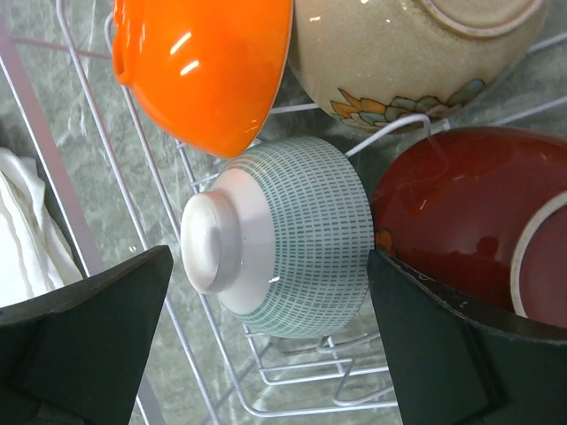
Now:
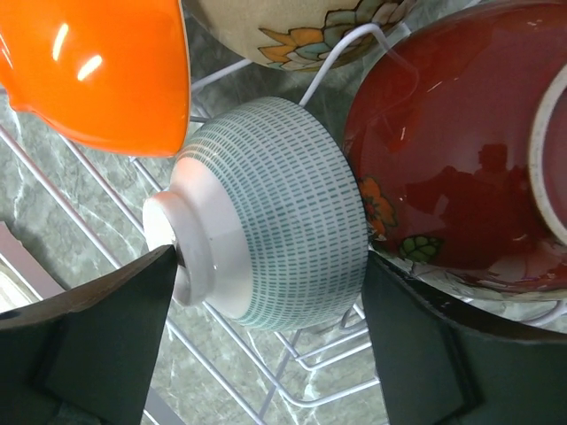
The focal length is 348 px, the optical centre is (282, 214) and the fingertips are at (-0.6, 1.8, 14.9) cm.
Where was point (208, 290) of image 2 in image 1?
[229, 282]
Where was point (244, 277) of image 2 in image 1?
[264, 277]
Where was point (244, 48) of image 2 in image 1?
[317, 95]
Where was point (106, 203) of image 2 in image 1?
[136, 175]
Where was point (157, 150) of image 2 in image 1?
[216, 149]
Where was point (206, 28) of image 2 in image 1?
[294, 71]
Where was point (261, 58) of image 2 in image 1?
[328, 108]
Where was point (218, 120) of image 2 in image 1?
[270, 145]
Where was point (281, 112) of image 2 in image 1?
[326, 154]
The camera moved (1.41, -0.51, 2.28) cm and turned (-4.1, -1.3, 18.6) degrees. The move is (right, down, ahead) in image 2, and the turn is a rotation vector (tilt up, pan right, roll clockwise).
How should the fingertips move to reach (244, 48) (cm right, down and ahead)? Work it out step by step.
Match in image 1: (317, 95)
Lens distortion: small
With the camera's turn undone = (317, 95) rotated by (4.1, 1.3, -18.6) degrees = (281, 60)
Disparity in x = 281 - 244 = 37 px
Pixels from centre = 281 - 282 = -1 px
Depth = (focal length * move right - pixels from centre * move ahead) / disparity = (348 * 1.41 - (-1) * 2.28) / 37 = (490.68 - (-2.28)) / 37 = 492.96 / 37 = 13.3 cm
Right of the camera = (x - centre x) * depth / focal length = (244 - 282) * 13.3 / 348 = -1.5 cm
Down from the camera = (y - centre y) * depth / focal length = (48 - 214) * 13.3 / 348 = -6.3 cm
Offset = (right, down, depth) - fingertips = (-1.5, -6.3, 13.3) - (-0.6, 1.8, 14.9) = (-0.9, -8.1, -1.6) cm
Between the fingers? no
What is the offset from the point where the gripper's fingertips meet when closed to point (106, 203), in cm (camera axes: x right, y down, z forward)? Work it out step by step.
Match in image 1: (136, 175)
Lens distortion: small
With the camera's turn undone = (136, 175) rotated by (4.1, 1.3, -18.6) degrees = (136, 198)
Disparity in x = 136 - 106 = 30 px
Pixels from centre = 136 - 282 = -146 px
Depth = (focal length * move right - pixels from centre * move ahead) / disparity = (348 * 1.41 - (-146) * 2.28) / 30 = (490.68 - (-332.88)) / 30 = 823.56 / 30 = 27.5 cm
Right of the camera = (x - centre x) * depth / focal length = (106 - 282) * 27.5 / 348 = -13.9 cm
Down from the camera = (y - centre y) * depth / focal length = (203 - 214) * 27.5 / 348 = -0.9 cm
Offset = (right, down, depth) - fingertips = (-13.9, -0.9, 27.5) - (-0.6, 1.8, 14.9) = (-13.3, -2.7, 12.6) cm
Between the fingers? no
